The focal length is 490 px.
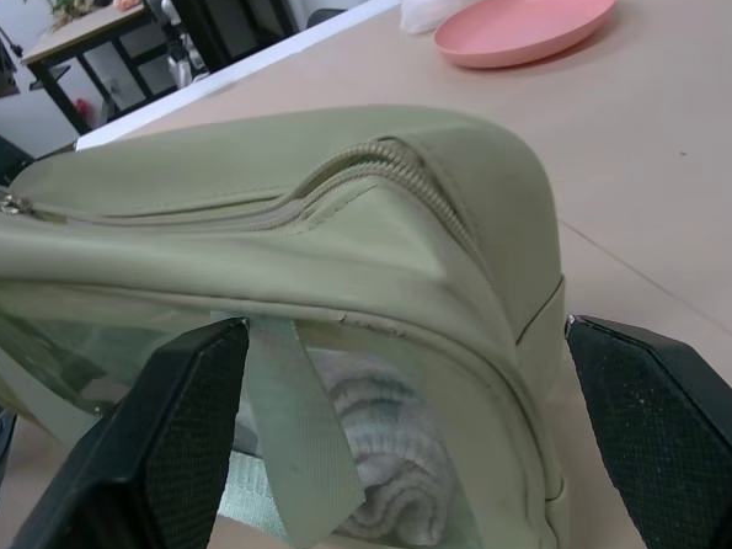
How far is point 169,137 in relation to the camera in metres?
0.166

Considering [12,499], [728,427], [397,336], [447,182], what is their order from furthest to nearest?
[12,499]
[447,182]
[397,336]
[728,427]

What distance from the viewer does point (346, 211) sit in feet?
0.358

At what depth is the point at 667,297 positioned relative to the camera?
243 millimetres

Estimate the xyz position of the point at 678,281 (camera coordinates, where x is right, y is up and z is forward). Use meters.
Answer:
(0.160, -0.004, 0.248)

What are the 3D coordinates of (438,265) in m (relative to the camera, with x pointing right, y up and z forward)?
(0.015, 0.002, 0.099)

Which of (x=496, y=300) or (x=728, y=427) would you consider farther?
(x=496, y=300)

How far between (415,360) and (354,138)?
0.062m

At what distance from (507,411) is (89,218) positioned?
13.9 centimetres

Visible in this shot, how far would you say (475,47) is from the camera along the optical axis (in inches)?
21.44

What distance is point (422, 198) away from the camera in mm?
113

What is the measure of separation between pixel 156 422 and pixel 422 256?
59 millimetres

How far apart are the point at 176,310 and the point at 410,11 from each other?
26.44 inches

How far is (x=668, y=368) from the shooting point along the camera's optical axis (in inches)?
2.81

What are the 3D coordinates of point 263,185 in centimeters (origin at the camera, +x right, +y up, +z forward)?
(-2.8, 2.5, 13.5)

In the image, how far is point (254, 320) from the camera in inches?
3.84

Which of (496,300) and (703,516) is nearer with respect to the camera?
(703,516)

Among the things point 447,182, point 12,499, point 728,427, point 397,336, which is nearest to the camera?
point 728,427

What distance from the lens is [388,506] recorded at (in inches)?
6.01

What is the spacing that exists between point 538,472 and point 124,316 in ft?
0.349

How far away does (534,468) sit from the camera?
11.0 centimetres

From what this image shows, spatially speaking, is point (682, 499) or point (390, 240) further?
point (390, 240)

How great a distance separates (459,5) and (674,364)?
0.677 m
